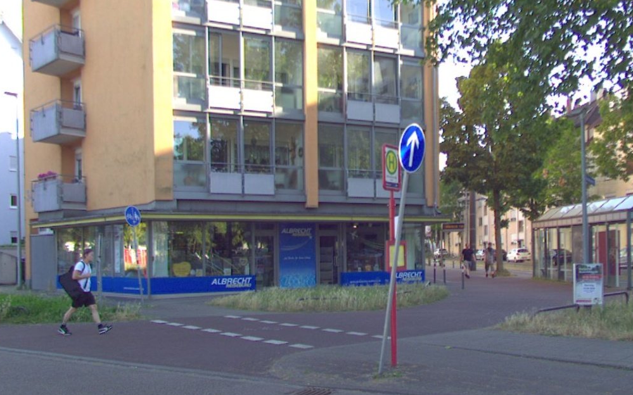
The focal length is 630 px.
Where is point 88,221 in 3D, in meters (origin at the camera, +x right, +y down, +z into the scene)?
(-7.82, 0.81, 21.87)

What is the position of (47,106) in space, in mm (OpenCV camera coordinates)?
(-11389, -3735, 27305)

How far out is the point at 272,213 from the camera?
21503 mm

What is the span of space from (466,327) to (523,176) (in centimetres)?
1910

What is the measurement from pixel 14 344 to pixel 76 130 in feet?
46.6

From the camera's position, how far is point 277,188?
76.0ft

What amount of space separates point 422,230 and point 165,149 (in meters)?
10.7

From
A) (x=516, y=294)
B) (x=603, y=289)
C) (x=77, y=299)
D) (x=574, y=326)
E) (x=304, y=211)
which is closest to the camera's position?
(x=574, y=326)

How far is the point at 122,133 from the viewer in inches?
886

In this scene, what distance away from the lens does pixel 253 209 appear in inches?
842

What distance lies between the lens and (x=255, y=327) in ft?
45.1

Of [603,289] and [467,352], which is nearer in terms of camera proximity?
[467,352]

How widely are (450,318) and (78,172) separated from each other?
59.3 ft

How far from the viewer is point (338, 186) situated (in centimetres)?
2292

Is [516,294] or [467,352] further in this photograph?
[516,294]

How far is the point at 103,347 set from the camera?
36.2ft

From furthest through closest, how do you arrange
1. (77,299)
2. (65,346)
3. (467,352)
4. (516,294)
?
(516,294) > (77,299) > (65,346) > (467,352)

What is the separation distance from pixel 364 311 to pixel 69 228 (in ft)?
43.1

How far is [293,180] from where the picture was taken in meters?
22.8

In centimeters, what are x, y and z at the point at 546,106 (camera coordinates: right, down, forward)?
(561, -215, 1549)

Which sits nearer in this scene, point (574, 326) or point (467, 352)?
point (467, 352)

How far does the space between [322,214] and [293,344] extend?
1137 cm

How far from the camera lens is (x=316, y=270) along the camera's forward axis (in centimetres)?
2346
